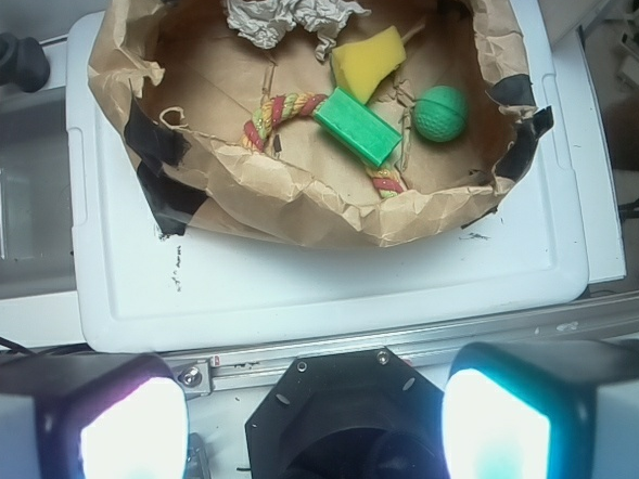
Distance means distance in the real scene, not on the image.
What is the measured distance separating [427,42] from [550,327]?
0.25 m

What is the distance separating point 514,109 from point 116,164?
11.22 inches

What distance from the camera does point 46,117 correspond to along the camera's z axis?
303 millimetres

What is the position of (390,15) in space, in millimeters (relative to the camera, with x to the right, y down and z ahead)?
(56, -178, 282)

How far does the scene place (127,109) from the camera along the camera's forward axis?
18.3cm

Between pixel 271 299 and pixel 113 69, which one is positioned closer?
pixel 113 69

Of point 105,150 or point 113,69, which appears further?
point 105,150

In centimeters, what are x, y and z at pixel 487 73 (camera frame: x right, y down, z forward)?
(9.0, -8.9, 19.0)

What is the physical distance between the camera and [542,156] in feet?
0.94

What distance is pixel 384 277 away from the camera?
279 millimetres

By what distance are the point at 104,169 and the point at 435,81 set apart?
27.7 centimetres

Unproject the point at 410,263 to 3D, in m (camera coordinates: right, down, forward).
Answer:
(0.071, 0.019, 0.280)

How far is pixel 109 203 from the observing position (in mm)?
281

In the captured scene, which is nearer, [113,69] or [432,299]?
[113,69]

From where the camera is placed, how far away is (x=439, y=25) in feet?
0.93

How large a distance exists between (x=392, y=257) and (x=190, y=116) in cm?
19.7

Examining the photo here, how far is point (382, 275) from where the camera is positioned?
11.00 inches

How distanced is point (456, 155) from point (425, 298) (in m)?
0.11

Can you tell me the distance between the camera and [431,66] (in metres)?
0.28

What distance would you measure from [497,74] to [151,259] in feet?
0.87

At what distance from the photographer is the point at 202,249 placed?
279 mm
